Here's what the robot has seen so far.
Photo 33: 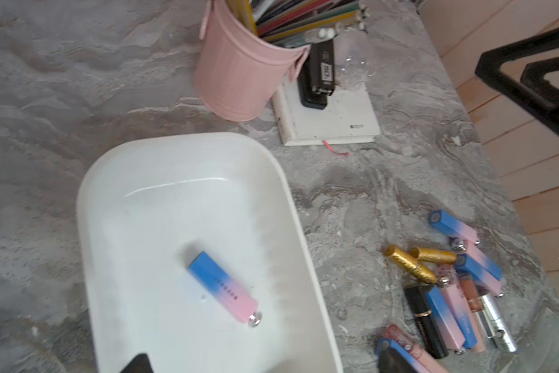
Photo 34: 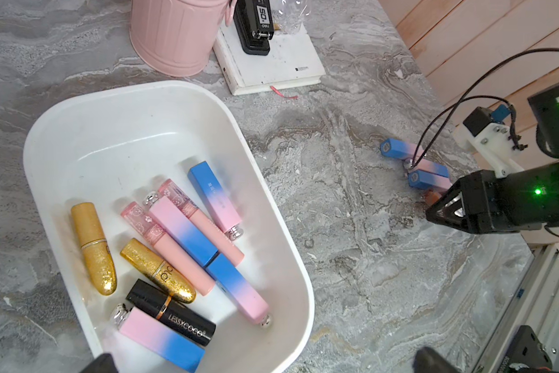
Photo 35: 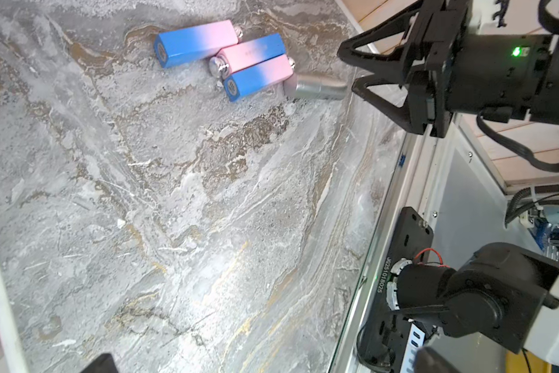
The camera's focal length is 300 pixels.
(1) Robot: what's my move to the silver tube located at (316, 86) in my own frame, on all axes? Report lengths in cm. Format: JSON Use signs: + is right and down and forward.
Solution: {"right_cm": 5.6, "down_cm": -3.5, "forward_cm": 28.2}
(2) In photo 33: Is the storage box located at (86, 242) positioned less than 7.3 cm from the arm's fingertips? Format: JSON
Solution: {"estimate": false}
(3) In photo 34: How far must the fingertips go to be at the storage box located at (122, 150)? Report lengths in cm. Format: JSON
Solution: {"estimate_cm": 25.7}
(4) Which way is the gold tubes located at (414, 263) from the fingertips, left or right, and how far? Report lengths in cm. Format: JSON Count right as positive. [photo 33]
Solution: {"right_cm": 18.2}
